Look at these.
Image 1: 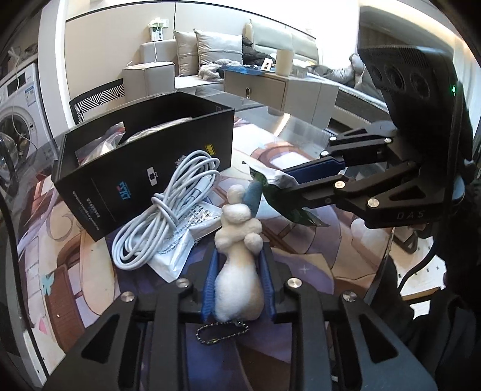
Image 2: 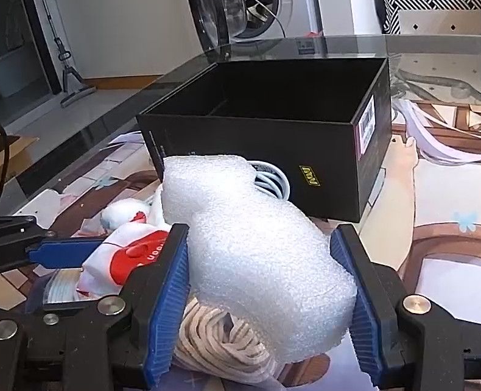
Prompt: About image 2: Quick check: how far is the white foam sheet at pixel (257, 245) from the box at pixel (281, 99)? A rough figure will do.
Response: 27cm

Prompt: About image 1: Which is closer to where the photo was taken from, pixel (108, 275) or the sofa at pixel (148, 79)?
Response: pixel (108, 275)

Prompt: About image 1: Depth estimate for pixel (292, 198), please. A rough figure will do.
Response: 13cm

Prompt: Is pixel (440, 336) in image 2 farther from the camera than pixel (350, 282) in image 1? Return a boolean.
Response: false

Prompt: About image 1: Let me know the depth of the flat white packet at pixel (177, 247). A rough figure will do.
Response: 13cm

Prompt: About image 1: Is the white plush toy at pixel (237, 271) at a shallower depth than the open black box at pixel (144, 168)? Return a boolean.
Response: true

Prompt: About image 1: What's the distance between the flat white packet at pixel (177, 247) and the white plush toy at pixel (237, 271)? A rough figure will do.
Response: 5cm

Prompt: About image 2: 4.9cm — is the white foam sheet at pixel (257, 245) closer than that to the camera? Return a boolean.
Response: false

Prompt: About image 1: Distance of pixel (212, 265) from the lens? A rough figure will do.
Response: 10cm

